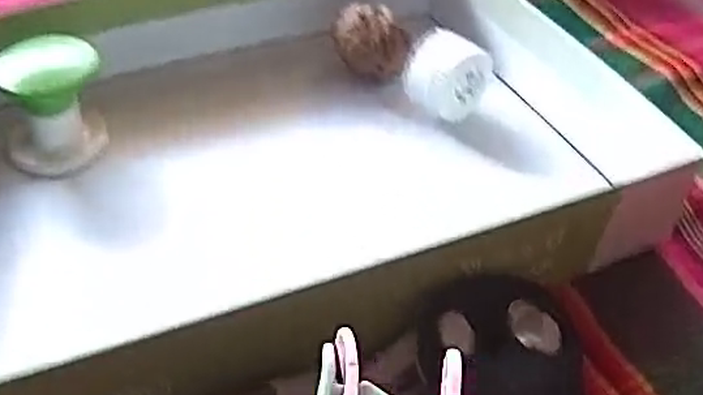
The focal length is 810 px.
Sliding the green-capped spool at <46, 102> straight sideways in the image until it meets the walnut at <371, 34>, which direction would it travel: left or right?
Right.
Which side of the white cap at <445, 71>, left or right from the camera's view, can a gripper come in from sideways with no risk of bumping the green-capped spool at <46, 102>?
Right.
